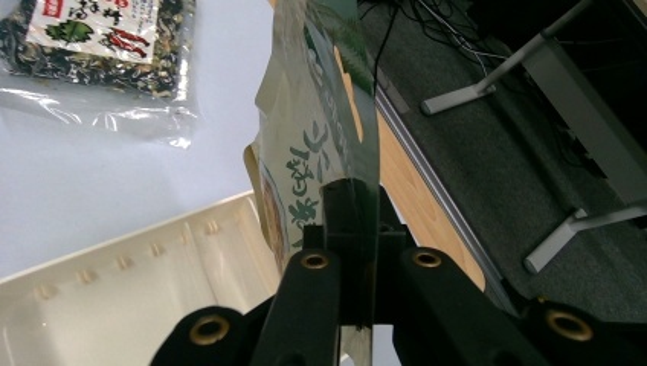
Calculate the distance from the spot at pixel (586, 304) to the tray near (144, 281). Answer in cm. Digits only. -> 173.0
Based on this photo, what's the distance between the spot at pixel (168, 208) and the spot at pixel (174, 73), in cm? Digits only. -> 14.0
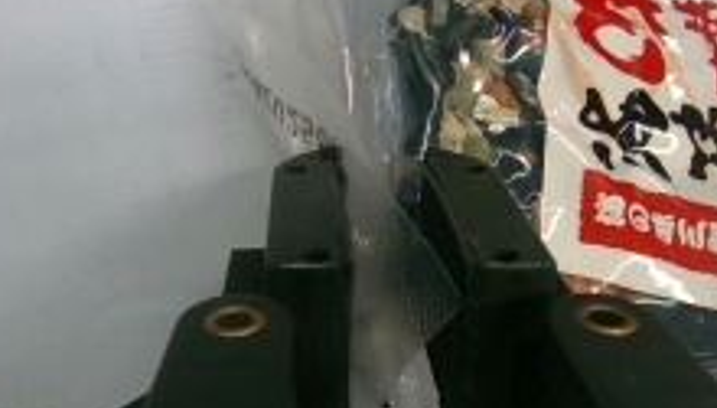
Calculate the distance from the spot at pixel (180, 31) to the spot at pixel (405, 383). Answer in cm. Digits only. -> 6.4
Based on this photo, what's the distance between the spot at pixel (454, 171) and the spot at pixel (223, 236), in cm? Digits only. -> 3.6
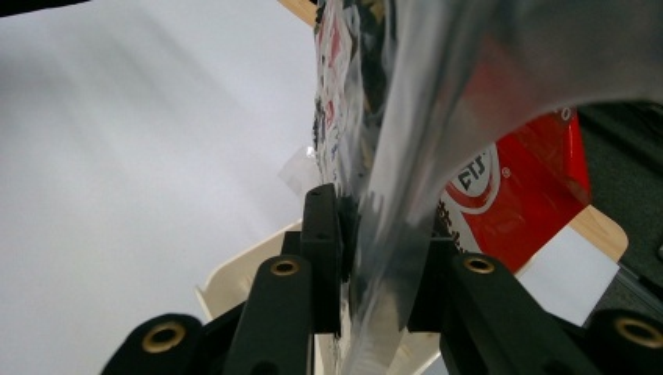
Calculate the distance from the spot at pixel (124, 124) to the spot at pixel (139, 103). Answer in cm. Digits only. -> 3.7
Based on this photo, what's the distance between the spot at pixel (412, 249) and the spot at pixel (57, 213), in cm? Digits only. -> 38.8
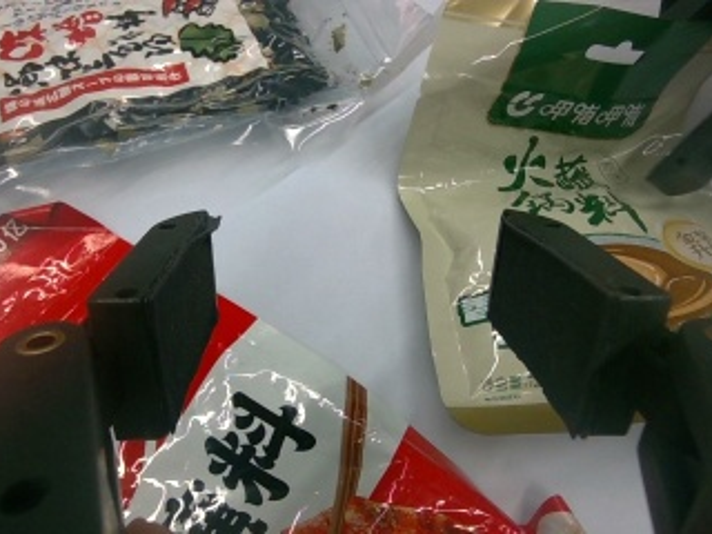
Calculate the distance from the spot at pixel (12, 65) to the spot at pixel (686, 252). Answer in cm. Digits only. -> 27.6
Based on this photo, what's the distance between the spot at pixel (677, 350) and the spot at pixel (288, 201), in cm? Digits only. -> 14.5
